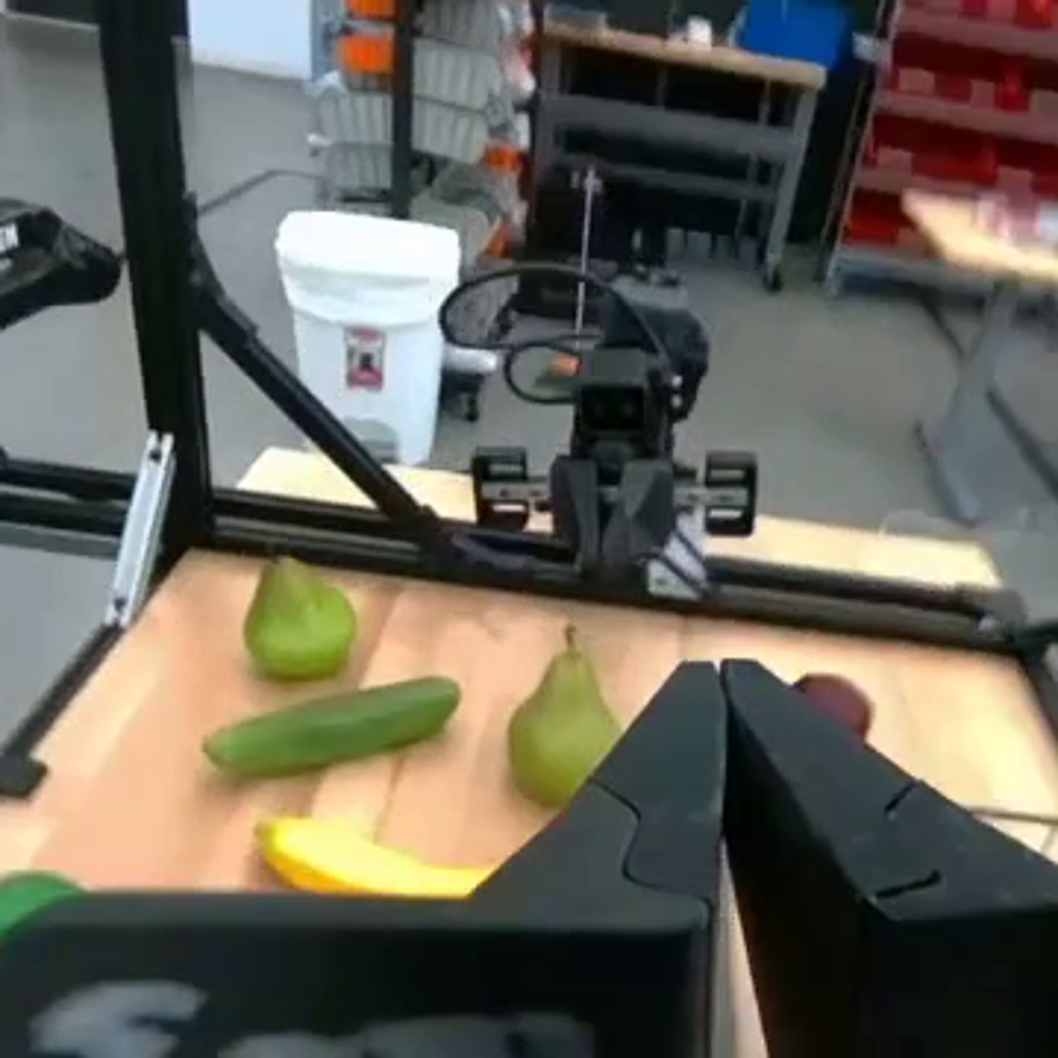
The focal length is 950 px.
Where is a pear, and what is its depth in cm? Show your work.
Location: (562, 730)
Opposite edges: (524, 791), (596, 677)
Apparent span = sqrt((596 - 524)**2 + (791 - 677)**2) = 135 px
Physical span ~ 8.6 cm
Distance from the camera = focal length * physical span / apparent span = 950 * 8.6 / 135 = 60.5 cm
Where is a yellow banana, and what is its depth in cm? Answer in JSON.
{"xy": [318, 853], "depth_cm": 53.1}
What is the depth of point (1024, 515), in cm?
292.6
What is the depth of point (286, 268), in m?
2.285
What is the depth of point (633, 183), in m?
4.100
